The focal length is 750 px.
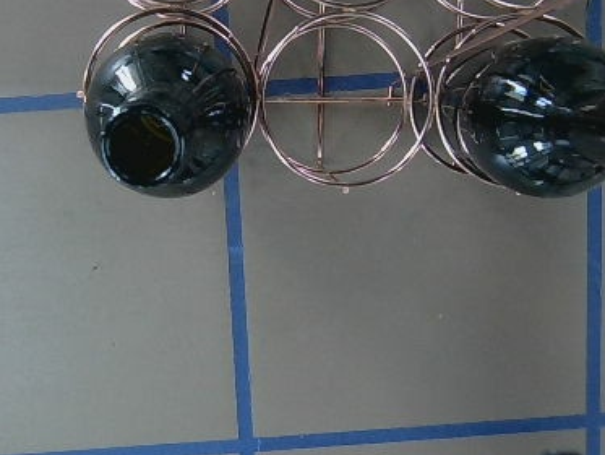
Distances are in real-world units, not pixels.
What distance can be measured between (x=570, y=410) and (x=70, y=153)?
37.7 cm

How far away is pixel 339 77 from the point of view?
1.563 feet

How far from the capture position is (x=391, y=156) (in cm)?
48.8

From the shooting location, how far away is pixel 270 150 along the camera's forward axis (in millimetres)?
482

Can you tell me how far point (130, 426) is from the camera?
0.507m

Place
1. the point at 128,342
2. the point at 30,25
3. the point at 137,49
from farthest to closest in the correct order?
the point at 128,342 → the point at 30,25 → the point at 137,49

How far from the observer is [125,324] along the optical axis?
1.622 ft

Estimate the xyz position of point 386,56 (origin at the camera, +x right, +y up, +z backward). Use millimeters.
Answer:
(54, 109, -477)

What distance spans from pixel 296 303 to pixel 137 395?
4.88 inches

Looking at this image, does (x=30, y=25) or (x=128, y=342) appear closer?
(x=30, y=25)

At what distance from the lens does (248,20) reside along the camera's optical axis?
0.466 meters

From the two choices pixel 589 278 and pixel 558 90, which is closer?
pixel 558 90

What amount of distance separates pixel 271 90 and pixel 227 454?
0.811 feet

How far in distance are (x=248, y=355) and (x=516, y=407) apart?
186 millimetres

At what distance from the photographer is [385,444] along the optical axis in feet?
1.720

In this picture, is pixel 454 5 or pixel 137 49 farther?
pixel 454 5

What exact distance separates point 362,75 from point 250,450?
0.262 meters

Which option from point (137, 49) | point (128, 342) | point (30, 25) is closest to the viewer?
point (137, 49)

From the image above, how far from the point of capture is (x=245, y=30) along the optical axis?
46.7cm

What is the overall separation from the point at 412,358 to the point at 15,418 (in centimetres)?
27.0

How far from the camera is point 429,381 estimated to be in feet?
1.701

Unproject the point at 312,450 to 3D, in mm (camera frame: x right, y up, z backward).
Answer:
(6, -152, -521)

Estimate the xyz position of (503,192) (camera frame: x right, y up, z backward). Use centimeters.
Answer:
(13.1, 2.3, -50.0)
